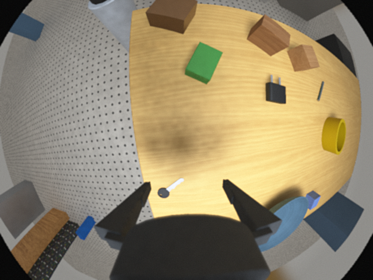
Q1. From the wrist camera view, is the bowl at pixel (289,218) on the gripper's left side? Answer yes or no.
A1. No.

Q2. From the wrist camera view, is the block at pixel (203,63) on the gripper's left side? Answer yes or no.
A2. No.

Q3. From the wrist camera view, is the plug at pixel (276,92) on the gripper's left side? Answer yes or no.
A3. No.

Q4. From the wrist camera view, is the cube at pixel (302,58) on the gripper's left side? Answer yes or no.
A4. No.

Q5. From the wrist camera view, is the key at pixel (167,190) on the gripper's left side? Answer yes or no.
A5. Yes.

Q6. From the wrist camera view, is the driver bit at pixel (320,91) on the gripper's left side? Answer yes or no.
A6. No.

